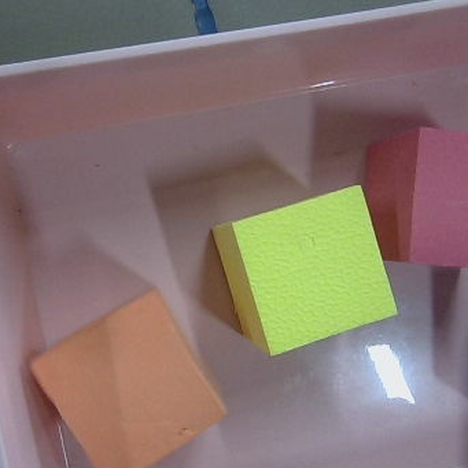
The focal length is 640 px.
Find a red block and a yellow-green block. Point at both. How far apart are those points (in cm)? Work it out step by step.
Red block: at (449, 195), depth ≈ 29.4 cm
Yellow-green block: at (303, 265), depth ≈ 28.2 cm
Difference in the image plane ≈ 7.6 cm
Depth difference = 29.4 - 28.2 = 1.2 cm
Total distance = √(difference in the image plane² + depth difference²) = √(7.6² + 1.2²) = 7.7 cm
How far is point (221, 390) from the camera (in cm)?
34.0
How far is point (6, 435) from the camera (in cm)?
23.3
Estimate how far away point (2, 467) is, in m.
0.23
